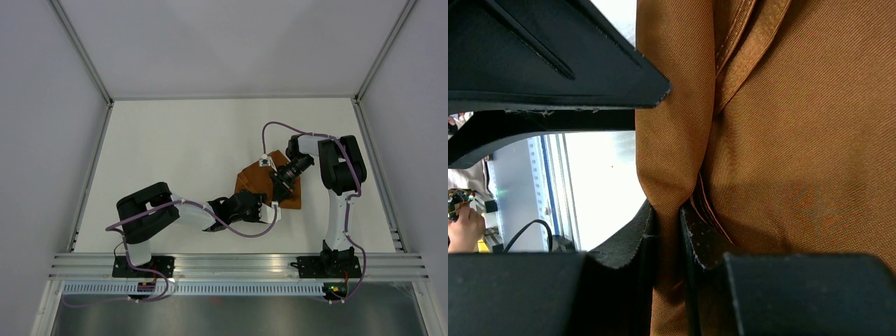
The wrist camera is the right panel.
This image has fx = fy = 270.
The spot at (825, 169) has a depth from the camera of 3.8 inches.
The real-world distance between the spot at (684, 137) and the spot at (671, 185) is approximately 0.8 inches.
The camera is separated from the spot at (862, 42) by 3.4 inches.
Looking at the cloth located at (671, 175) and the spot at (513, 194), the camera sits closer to the cloth located at (671, 175).
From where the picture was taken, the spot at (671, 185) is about 4.8 inches away.
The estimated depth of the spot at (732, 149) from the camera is 4.9 inches.
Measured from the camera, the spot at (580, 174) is 10.3 inches away.
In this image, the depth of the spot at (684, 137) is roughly 4.7 inches.
